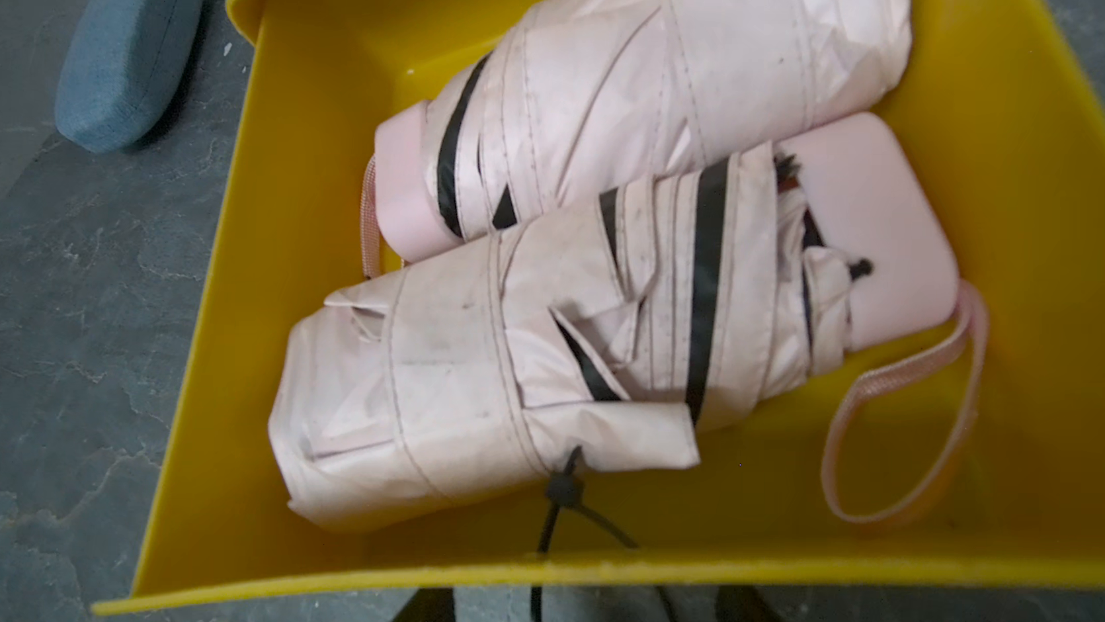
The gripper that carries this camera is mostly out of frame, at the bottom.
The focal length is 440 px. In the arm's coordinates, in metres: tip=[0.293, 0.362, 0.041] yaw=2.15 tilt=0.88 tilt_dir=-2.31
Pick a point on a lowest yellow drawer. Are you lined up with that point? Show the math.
Lowest yellow drawer: at (1079, 252)
Going straight down, the gripper lands at: (642, 583)
Gap right in the picture ≈ 0.082 m
Gap up in the picture ≈ 0.051 m
Picture right, in the arm's axes = (cos(yaw), sin(yaw)) = (cos(2.15), sin(2.15)) = (-0.547, 0.837)
Picture up, in the arm's axes = (-sin(yaw), cos(yaw)) = (-0.837, -0.547)
Move = gap right * picture right + gap up * picture up = 0.082 * (-0.547, 0.837) + 0.051 * (-0.837, -0.547) = (-0.088, 0.041) m
New position = tip + move = (0.293, 0.362) + (-0.088, 0.041) = (0.205, 0.403) m
Distance to move = sqrt((-0.088)^2 + 0.041^2) = 0.097 m
Lined up (within 0.02 m)? 0.097 >= 0.02, so no
